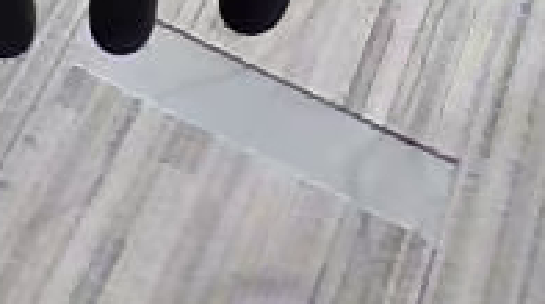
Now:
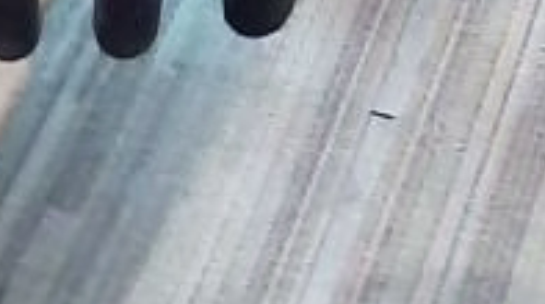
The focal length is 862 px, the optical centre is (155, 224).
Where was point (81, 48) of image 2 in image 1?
out of view
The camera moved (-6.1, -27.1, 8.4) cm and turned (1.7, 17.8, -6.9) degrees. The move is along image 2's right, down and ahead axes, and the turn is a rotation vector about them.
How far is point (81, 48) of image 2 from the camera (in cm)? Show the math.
In image 1: out of view, so can't triangulate
Depth by eye ≈ 75.8 cm
